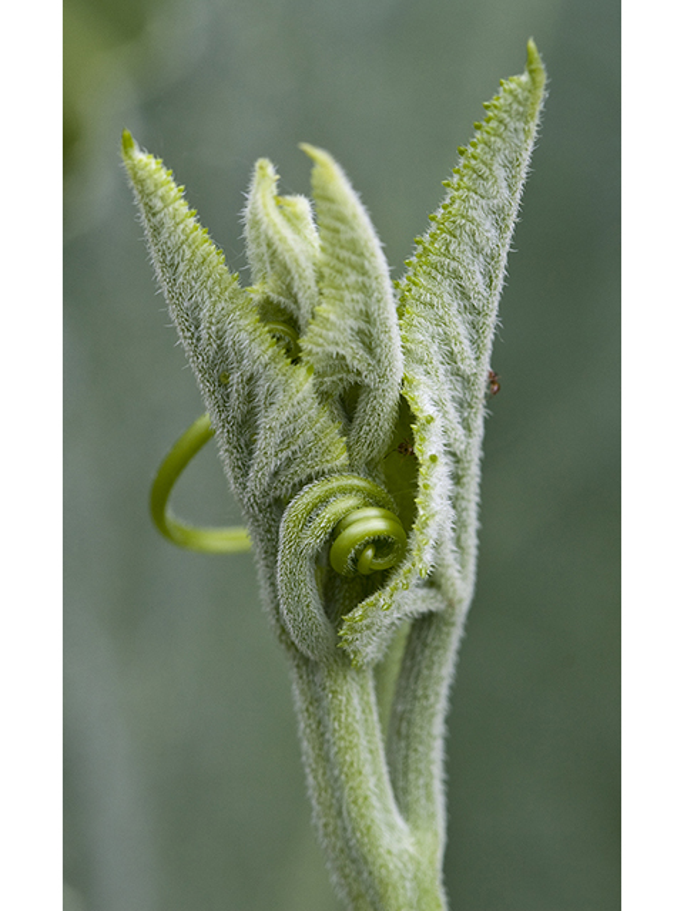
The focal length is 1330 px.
estimated depth of point (x=354, y=441) (cm) = 12.6
the green leaf blade at (x=352, y=316) distance from viewpoint (cm) = 12.1
the curved tendril loop at (x=348, y=553) depth (cm) = 12.2
